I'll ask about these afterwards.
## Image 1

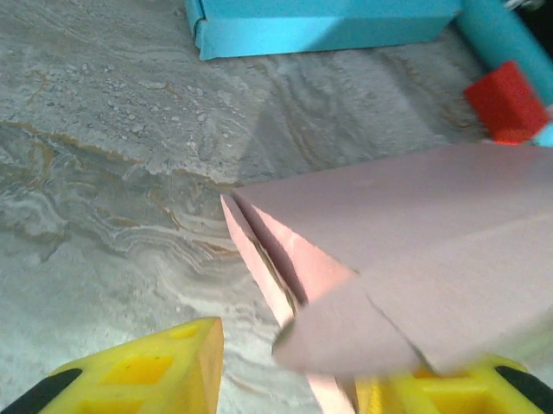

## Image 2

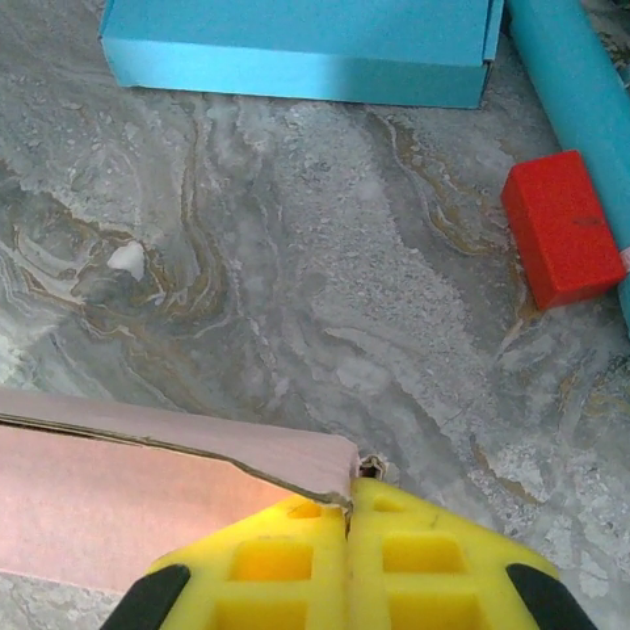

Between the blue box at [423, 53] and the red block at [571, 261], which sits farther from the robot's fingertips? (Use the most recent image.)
the blue box
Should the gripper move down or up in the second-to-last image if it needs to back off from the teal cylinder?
down
